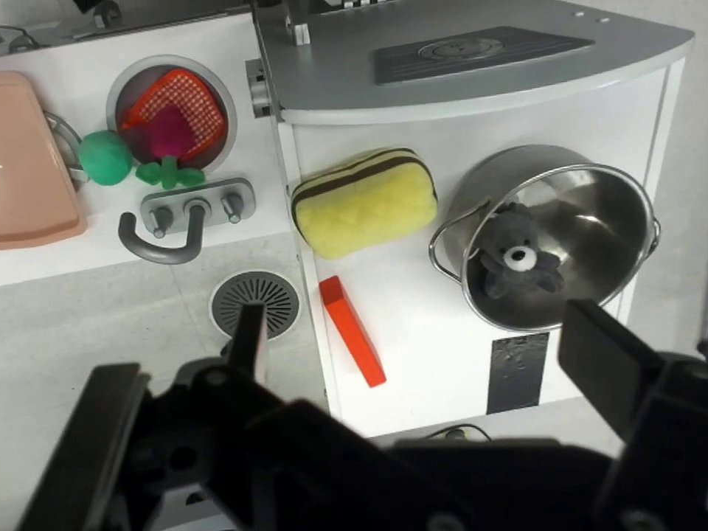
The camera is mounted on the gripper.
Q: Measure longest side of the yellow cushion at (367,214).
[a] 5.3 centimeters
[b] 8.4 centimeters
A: b
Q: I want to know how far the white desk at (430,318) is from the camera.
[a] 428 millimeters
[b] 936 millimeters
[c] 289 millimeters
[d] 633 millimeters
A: a
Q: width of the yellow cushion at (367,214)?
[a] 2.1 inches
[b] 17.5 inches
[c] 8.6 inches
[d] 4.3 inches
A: a
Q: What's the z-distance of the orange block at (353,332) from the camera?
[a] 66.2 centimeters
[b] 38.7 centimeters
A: b
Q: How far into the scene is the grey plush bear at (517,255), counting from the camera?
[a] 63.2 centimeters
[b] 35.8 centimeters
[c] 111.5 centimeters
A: b
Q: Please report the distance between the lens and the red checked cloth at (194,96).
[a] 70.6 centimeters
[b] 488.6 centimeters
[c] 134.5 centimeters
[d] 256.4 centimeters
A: a
